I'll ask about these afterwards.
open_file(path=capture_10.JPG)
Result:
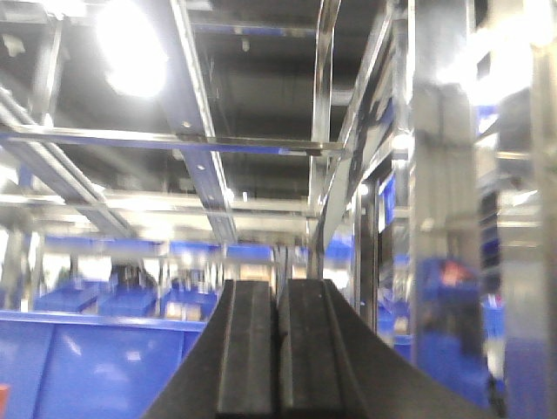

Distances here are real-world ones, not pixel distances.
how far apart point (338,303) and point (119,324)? 594 mm.
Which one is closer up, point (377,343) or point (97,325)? Point (377,343).
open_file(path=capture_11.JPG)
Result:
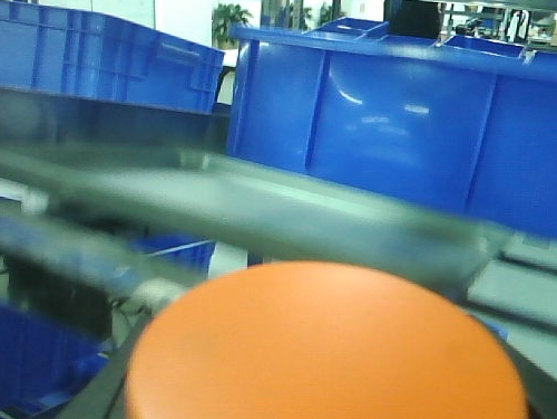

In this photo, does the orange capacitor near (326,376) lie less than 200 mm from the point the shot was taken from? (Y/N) Y.
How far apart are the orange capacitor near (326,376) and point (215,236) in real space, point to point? 255 mm.
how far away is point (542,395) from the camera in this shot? 85 mm.
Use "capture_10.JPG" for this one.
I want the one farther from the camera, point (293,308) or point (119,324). Point (119,324).
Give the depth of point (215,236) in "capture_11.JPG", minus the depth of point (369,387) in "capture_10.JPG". 250 mm.
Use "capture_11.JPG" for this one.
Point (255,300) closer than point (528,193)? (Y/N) Y.
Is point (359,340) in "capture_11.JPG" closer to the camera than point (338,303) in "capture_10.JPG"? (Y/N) Y.
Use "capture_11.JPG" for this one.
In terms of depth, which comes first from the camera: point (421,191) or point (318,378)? Point (318,378).
